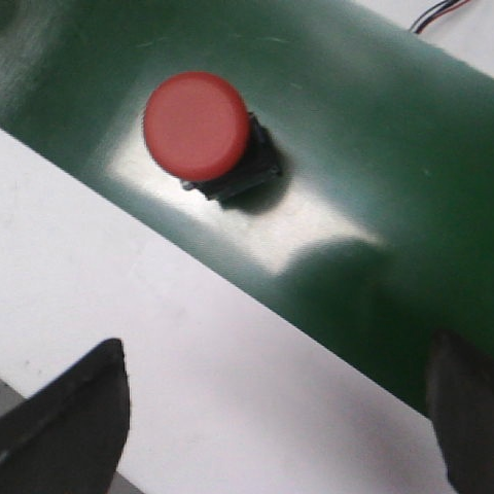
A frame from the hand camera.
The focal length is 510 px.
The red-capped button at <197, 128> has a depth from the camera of 143 millimeters.
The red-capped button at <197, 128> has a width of 30 millimeters.
